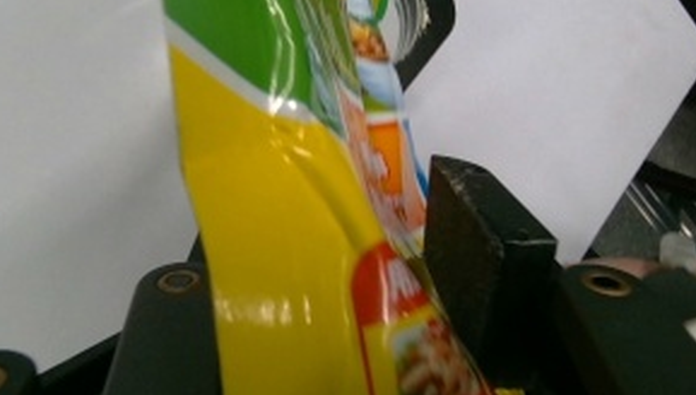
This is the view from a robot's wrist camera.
The 3D distance between the surface at <492, 323> and the surface at <8, 66> comes to 0.214 m.
From the viewpoint of this photo, the surface at <562, 167> is 0.332 m away.
The direct distance between the surface at <574, 133> and the surface at <562, 167> works out to 0.026 m.
The picture puts the surface at <51, 148> at a depth of 0.205 m.
Seen from the camera, the surface at <492, 323> lies at a depth of 0.081 m.
The z-distance from the camera to the surface at <68, 90> is 0.211 m.
